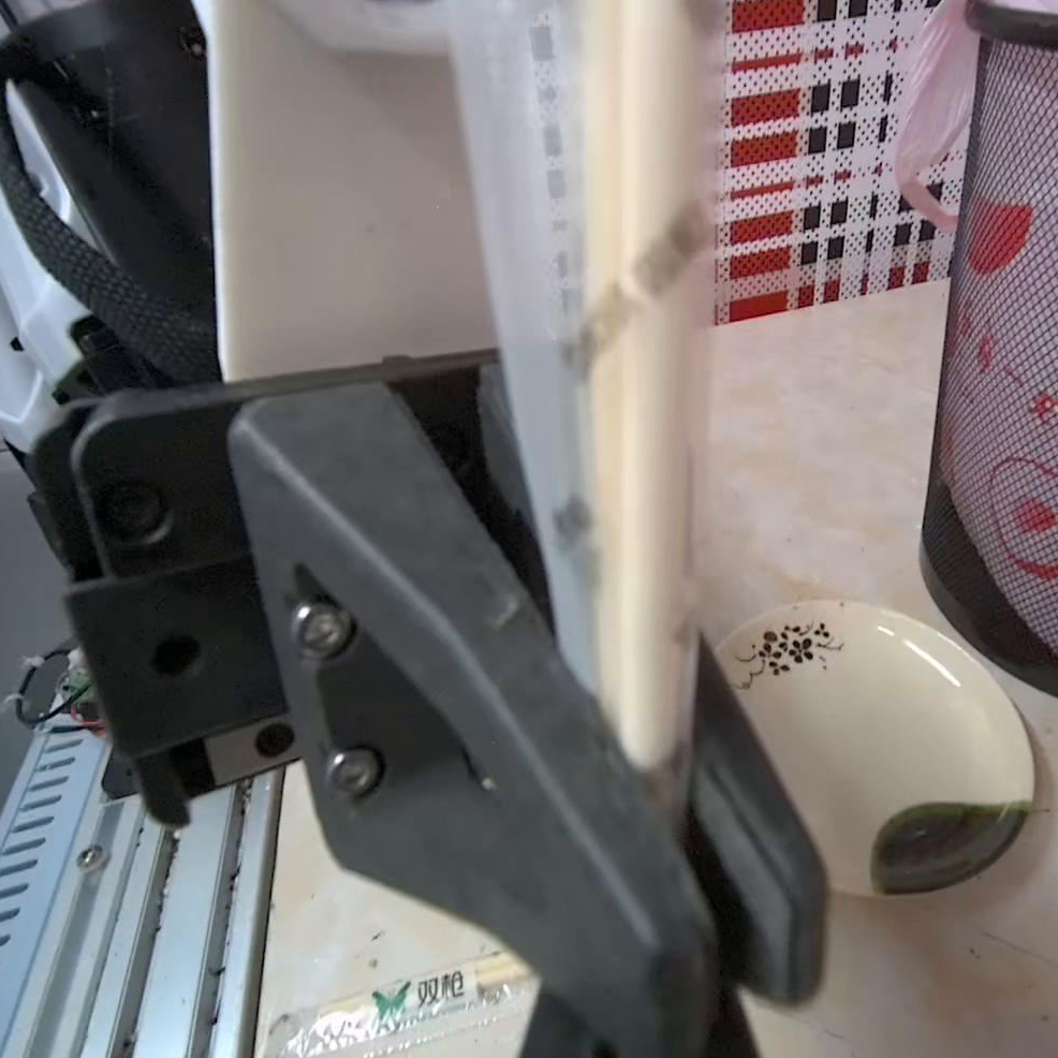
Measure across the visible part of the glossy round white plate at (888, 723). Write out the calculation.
Real span ≈ 14.6 cm
Opposite edges: (824, 601), (964, 877)
Span in pixels = √((964 - 824)² + (877 - 601)²) = 309 px
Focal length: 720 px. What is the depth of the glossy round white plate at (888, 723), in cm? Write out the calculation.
Depth = focal length × real span / span in pixels = 720 × 14.6 / 309 = 34.0 cm
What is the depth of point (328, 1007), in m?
0.280
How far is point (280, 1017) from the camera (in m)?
0.279
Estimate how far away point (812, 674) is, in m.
0.381
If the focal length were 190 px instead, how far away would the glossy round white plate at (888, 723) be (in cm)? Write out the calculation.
Depth = focal length × real span / span in pixels = 190 × 14.6 / 309 = 9.0 cm
